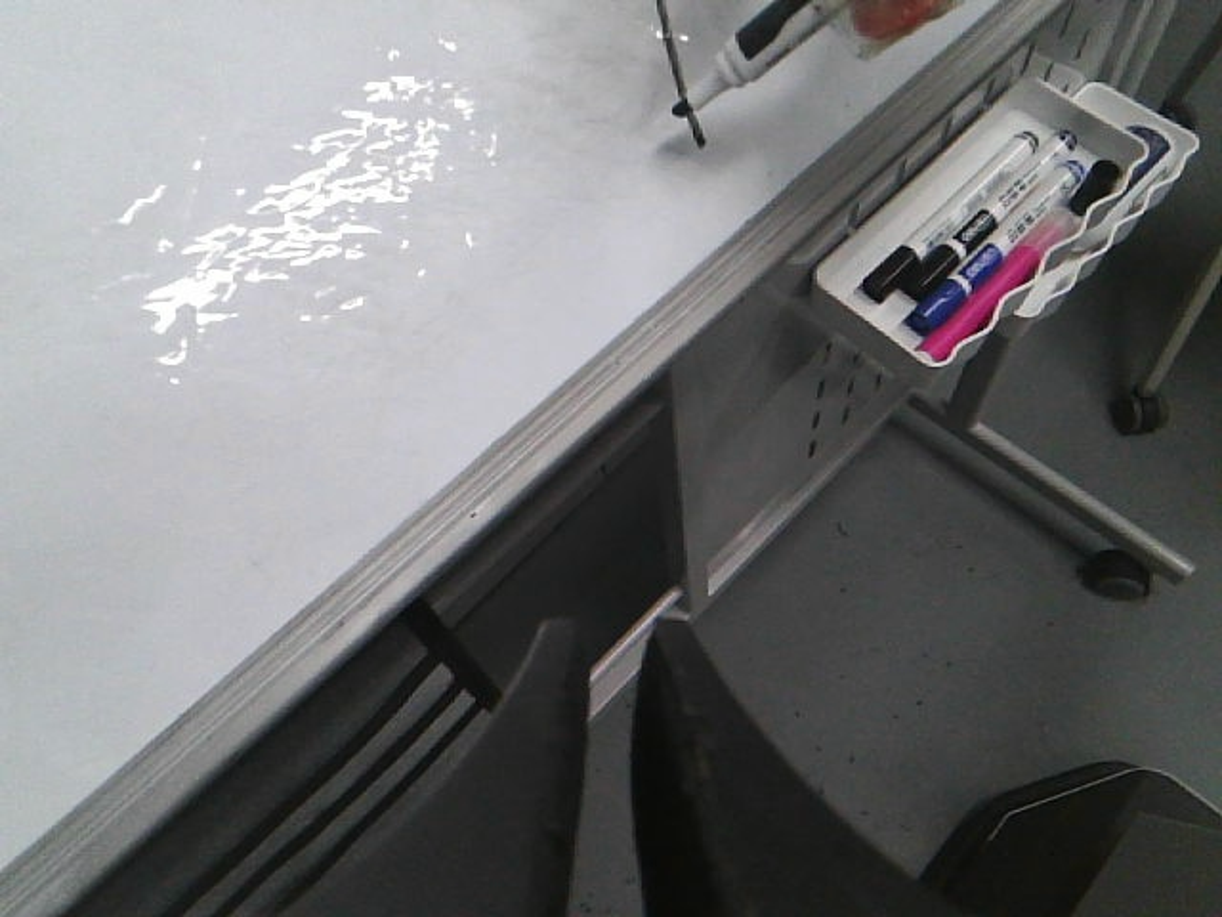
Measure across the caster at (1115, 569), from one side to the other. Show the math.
True size ≈ 5.9 cm
Edge pixels: (1115, 549), (1115, 600)
Apparent size = 600 - 549 = 51 px
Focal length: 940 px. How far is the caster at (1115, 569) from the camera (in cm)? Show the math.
Depth = focal length * true size / apparent size = 940 * 5.9 / 51 = 108.7 cm
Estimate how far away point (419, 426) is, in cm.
28.5
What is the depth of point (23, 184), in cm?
22.9
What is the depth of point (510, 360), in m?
0.297
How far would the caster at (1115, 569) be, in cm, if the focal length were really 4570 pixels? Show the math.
Depth = focal length * true size / apparent size = 4570 * 5.9 / 51 = 528.7 cm
